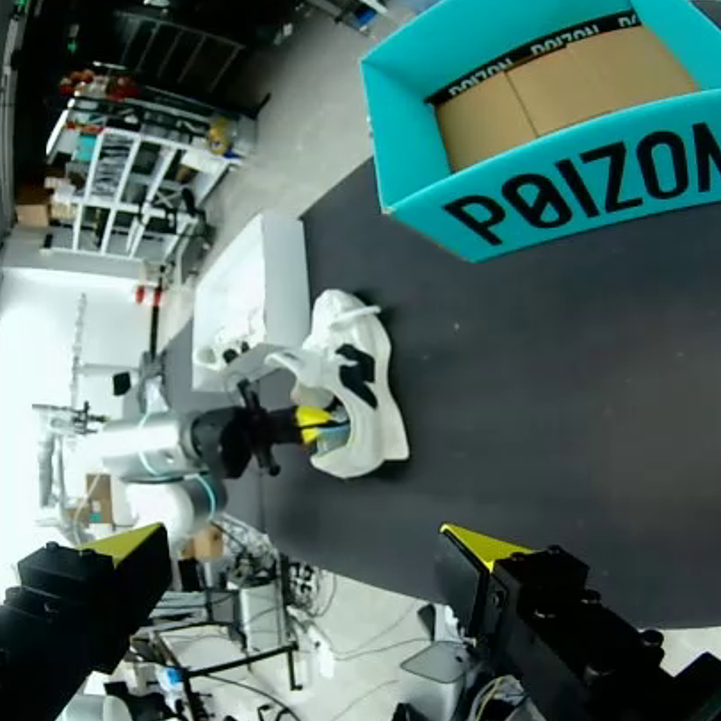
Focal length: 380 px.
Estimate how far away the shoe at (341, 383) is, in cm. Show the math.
Physical span: about 14.0 cm
Edge pixels: (294, 401), (389, 366)
Span in the image = sqrt((389 - 294)^2 + (401 - 366)^2) = 101 px
Distance = focal length * physical span / span in the image = 380 * 14.0 / 101 = 52.7 cm
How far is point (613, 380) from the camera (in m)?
0.272
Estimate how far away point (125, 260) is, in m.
4.756
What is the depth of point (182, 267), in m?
3.918
